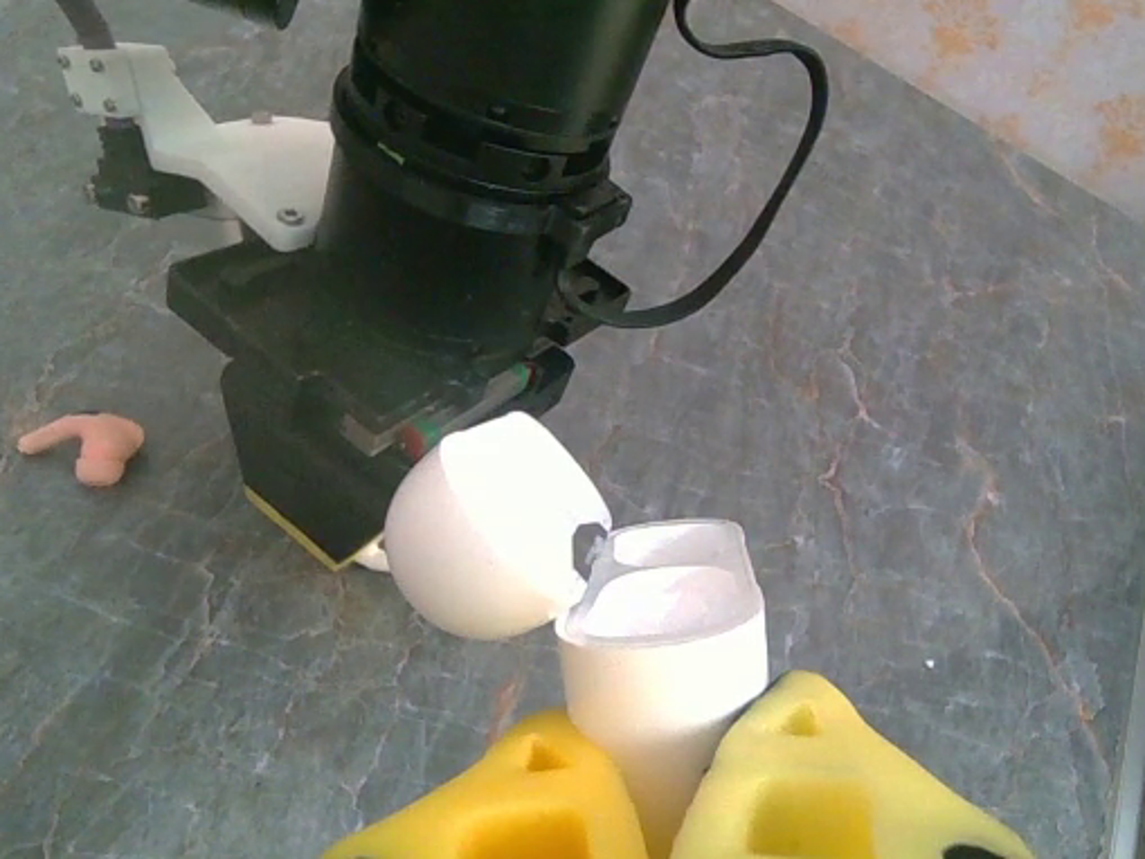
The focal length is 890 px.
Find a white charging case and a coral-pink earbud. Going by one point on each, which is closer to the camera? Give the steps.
White charging case: at (666, 675), depth ≈ 8.0 cm
Coral-pink earbud: at (104, 444), depth ≈ 25.9 cm
Comparison: 8.0 < 25.9
Answer: white charging case
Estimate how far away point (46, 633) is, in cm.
23.4
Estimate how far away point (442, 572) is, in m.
0.083
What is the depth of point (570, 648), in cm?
8.4
